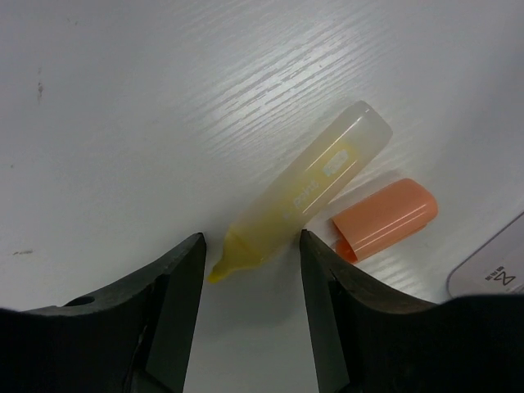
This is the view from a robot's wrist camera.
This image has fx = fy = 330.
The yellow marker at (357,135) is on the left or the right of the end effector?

right

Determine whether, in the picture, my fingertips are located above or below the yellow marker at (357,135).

below

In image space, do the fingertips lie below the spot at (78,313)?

no

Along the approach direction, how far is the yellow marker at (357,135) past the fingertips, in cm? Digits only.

3.1

